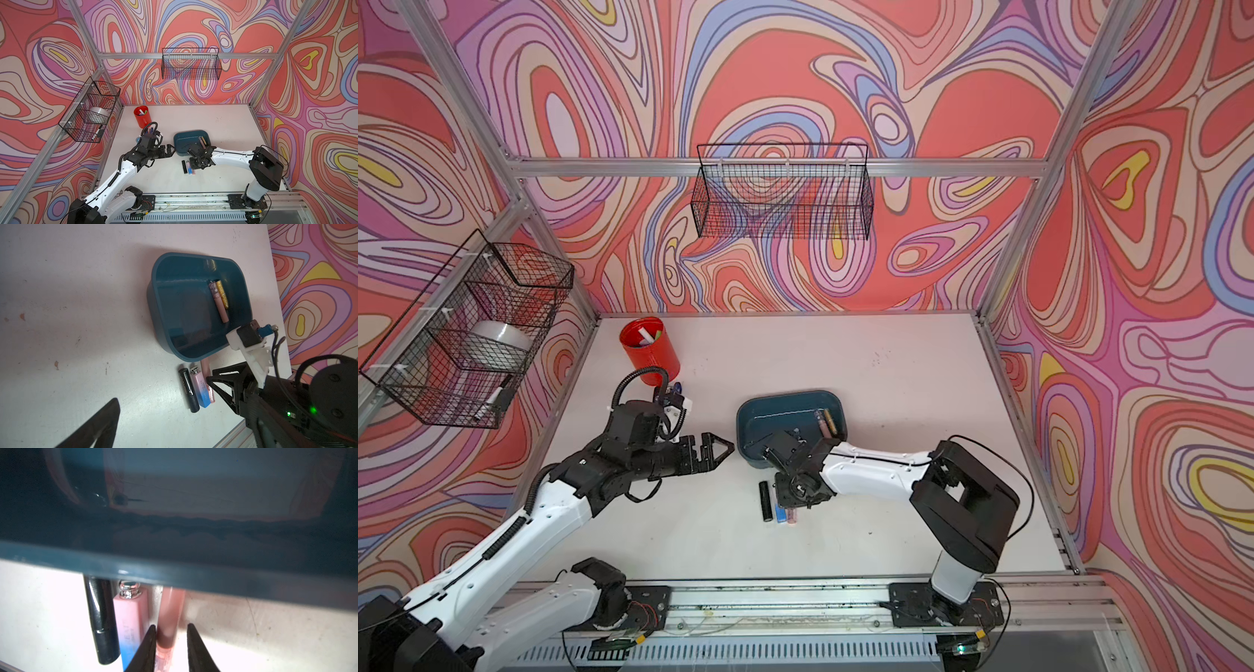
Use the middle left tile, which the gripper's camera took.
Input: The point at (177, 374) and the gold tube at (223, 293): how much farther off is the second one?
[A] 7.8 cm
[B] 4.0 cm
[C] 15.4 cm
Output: [A]
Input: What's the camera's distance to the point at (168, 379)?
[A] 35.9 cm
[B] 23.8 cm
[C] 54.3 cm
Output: [B]
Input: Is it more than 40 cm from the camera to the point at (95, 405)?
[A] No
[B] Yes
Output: [A]
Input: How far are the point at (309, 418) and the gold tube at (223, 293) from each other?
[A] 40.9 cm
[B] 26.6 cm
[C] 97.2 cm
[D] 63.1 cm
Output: [B]
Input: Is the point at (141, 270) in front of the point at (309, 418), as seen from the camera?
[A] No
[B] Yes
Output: [A]
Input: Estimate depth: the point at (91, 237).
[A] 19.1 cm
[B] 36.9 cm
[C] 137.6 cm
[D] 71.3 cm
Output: [A]
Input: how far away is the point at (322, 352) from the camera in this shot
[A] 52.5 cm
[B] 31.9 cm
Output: [A]
